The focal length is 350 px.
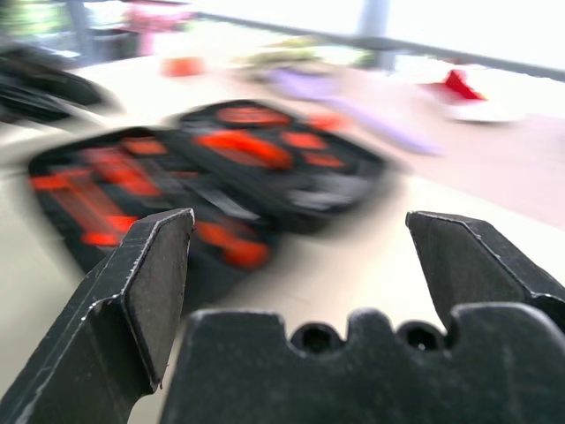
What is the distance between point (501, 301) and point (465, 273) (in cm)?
1.1

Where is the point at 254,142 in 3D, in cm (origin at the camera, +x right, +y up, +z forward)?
(-2.5, 7.0, 36.0)

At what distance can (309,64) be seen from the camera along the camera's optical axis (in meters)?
0.741

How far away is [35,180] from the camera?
0.982 feet

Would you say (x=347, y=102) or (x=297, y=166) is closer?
(x=297, y=166)

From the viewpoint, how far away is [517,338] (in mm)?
48

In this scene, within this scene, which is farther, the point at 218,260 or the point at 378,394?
the point at 218,260

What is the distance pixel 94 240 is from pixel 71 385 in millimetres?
217

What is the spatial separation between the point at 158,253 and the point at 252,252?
0.578 feet

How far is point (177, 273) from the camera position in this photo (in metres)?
0.087

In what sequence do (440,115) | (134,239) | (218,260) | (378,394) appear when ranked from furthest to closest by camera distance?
(440,115)
(218,260)
(134,239)
(378,394)

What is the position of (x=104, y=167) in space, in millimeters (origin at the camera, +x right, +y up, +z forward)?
(-161, 39, 319)

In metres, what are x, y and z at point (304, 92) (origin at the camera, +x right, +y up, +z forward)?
(0.045, 0.207, 0.609)

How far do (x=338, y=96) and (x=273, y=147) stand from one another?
1.012ft

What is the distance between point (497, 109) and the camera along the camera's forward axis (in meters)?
0.569

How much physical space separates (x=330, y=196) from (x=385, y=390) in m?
0.262

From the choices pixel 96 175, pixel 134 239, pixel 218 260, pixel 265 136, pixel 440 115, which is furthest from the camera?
pixel 440 115

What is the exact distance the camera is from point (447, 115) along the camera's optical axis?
0.553 m

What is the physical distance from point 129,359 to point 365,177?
309 millimetres

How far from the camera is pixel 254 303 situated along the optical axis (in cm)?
22.7

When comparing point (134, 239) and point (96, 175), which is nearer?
point (134, 239)

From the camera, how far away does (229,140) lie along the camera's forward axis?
36.3cm

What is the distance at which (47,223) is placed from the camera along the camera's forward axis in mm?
261
